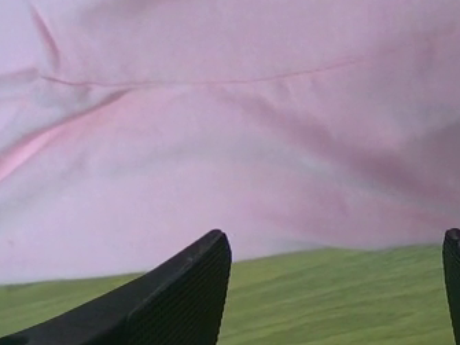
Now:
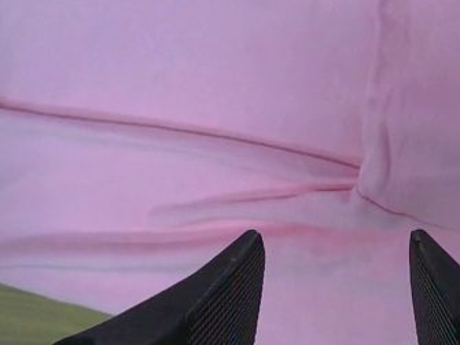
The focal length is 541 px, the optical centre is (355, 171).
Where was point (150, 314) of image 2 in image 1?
on the gripper
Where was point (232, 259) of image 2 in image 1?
on the gripper
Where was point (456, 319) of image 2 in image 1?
on the gripper
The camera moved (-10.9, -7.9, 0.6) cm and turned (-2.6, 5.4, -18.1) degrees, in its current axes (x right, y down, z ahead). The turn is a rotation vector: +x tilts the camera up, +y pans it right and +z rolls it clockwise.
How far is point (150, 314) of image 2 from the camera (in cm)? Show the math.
Match in image 1: it moves with the camera, so can't triangulate
Estimated depth ≈ 8.9 cm
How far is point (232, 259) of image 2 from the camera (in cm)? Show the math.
Match in image 1: it moves with the camera, so can't triangulate
Estimated depth ≈ 12.1 cm
